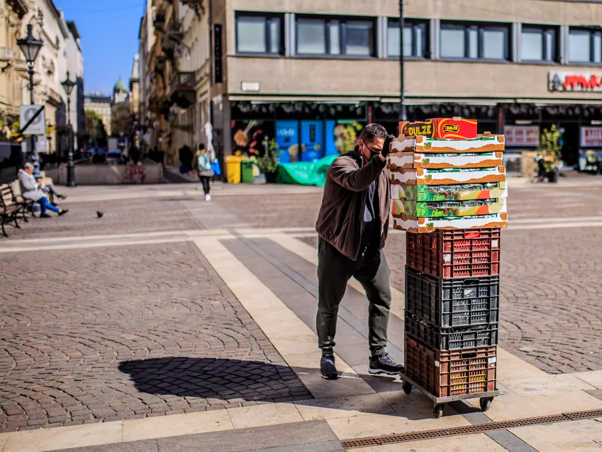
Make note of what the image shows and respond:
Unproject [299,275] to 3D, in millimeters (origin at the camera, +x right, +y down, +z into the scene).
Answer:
(-18, 660, 10229)

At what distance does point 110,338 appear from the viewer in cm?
716

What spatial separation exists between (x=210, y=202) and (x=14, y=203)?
5.90 meters

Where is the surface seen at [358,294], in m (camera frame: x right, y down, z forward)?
(0.68, 0.81, 8.99)

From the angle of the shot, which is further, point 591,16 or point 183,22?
point 183,22

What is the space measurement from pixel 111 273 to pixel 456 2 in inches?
1166

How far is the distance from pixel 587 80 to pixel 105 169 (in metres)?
24.1

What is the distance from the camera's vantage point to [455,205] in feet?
16.0

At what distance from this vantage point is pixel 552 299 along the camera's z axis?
335 inches

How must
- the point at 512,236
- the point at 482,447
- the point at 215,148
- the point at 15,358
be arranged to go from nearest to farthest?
1. the point at 482,447
2. the point at 15,358
3. the point at 512,236
4. the point at 215,148

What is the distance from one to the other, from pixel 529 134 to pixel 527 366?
34216mm

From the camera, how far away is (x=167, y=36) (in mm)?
57007

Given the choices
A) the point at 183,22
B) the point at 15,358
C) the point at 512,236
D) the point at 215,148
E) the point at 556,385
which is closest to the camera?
the point at 556,385

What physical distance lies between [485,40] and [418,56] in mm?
3675

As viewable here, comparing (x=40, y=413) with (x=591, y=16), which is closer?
(x=40, y=413)

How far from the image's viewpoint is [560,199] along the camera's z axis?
2292 cm

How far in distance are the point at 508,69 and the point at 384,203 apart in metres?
33.7

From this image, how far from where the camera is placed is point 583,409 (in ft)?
16.4

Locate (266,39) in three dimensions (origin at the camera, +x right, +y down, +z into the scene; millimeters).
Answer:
(-1544, -8364, 34316)

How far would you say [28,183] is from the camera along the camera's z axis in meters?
18.4

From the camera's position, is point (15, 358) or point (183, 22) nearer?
point (15, 358)

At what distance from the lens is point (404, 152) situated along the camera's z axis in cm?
493

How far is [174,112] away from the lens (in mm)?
53329
